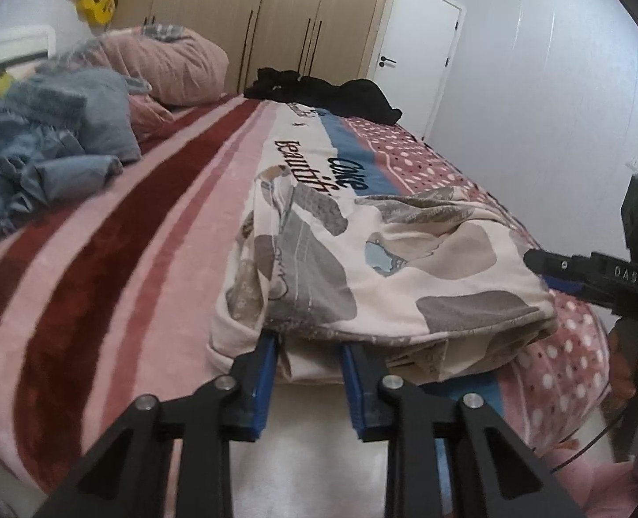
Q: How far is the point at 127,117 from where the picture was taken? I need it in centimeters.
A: 29.9
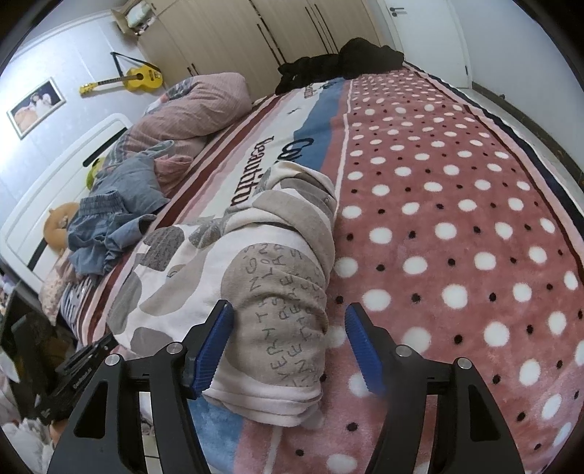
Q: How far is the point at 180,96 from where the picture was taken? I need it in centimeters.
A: 76.1
